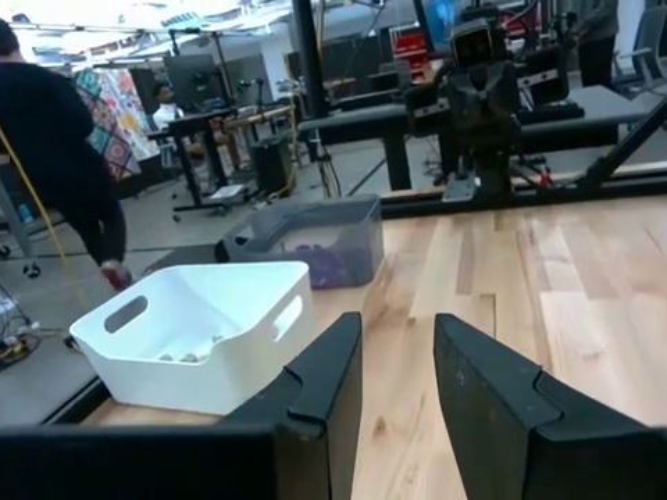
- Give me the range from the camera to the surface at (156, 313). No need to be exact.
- 20 inches
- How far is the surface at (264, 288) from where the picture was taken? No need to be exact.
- 19 inches
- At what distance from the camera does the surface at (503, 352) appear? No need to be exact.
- 3 inches
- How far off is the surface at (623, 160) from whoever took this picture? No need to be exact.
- 25 inches
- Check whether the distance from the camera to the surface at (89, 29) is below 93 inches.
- no
